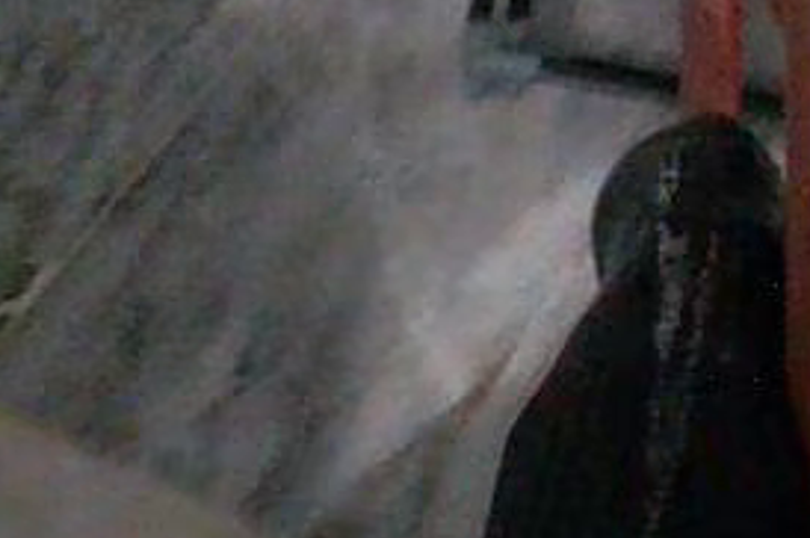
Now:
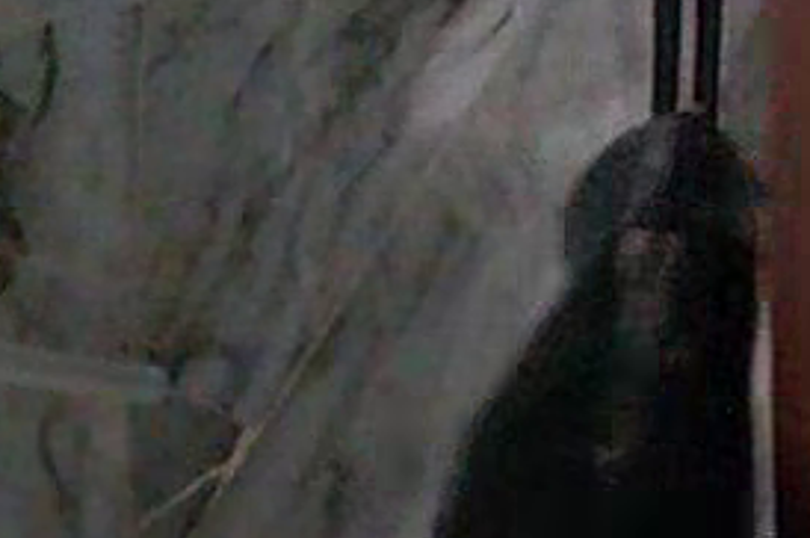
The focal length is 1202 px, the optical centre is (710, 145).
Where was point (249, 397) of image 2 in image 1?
[45, 241]
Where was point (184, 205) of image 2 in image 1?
out of view
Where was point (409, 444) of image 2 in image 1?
[214, 285]
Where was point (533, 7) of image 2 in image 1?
out of view
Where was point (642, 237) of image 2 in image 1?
on the gripper
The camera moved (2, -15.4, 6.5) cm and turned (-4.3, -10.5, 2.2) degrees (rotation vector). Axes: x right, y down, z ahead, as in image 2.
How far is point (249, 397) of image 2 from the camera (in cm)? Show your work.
Match in image 1: (45, 241)
Lens distortion: small
With the camera's turn undone = (45, 241) rotated by (4.3, 10.5, -2.2) degrees = (313, 166)
Disparity in y = 166 - 397 = -231 px
Pixels from centre = 166 - 145 = 21 px
Depth = (focal length × move down - pixels from centre × move ahead) / disparity = (1202 × (-15.4) - 21 × 6.5) / (-231) = (-18510.8 - 136.5) / (-231) = -18647.3 / (-231) = 80.7 cm
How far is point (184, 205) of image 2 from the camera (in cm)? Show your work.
Match in image 1: out of view, so can't triangulate
Depth by eye ≈ 86.5 cm
